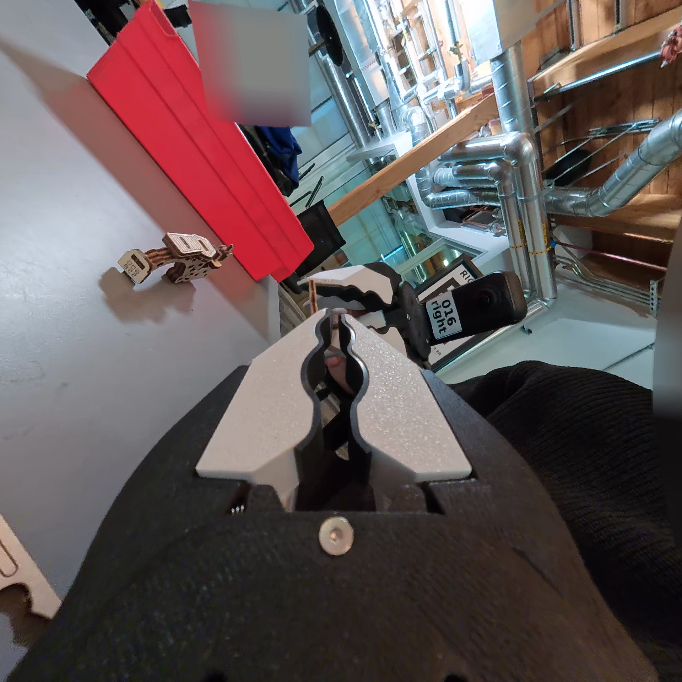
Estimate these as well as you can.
The distance of the surface at column 349, row 32 from the surface at column 618, row 64 is about 12.0 ft.
A straight line from the surface at column 450, row 41 to the surface at column 558, row 324 would be 8.7 ft long.
Of the surface at column 349, row 32 and the surface at column 515, row 99, the shallower in depth is the surface at column 515, row 99.
A straight line from the surface at column 660, row 164 to the surface at column 515, row 99 would be 3.7 ft long.
The surface at column 618, row 64 lies at roughly 6.1 ft from the camera.
